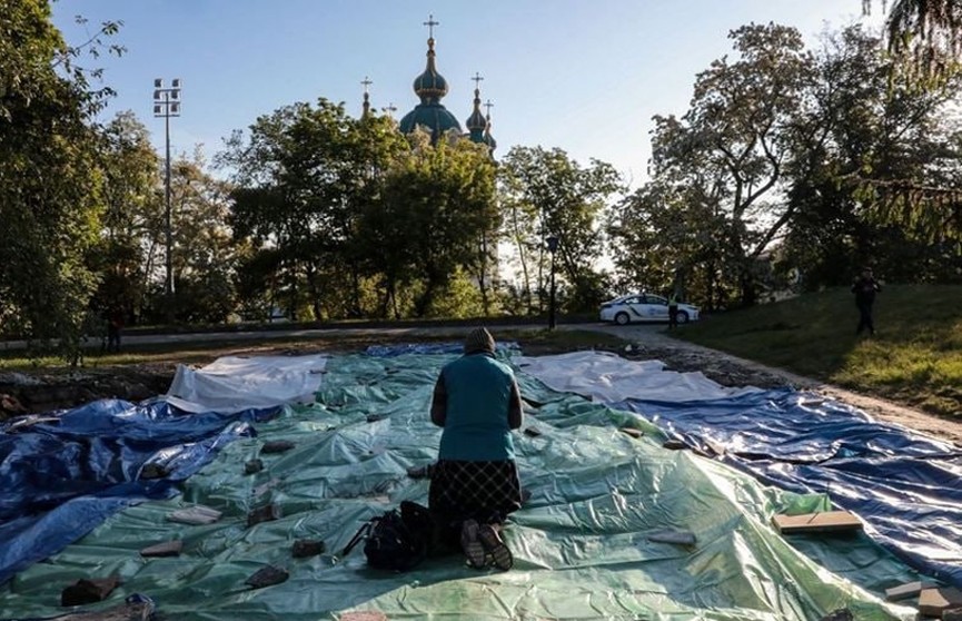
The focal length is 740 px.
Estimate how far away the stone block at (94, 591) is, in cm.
410.5
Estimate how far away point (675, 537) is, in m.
4.598
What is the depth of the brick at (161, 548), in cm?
481.2
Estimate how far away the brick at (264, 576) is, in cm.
414.5
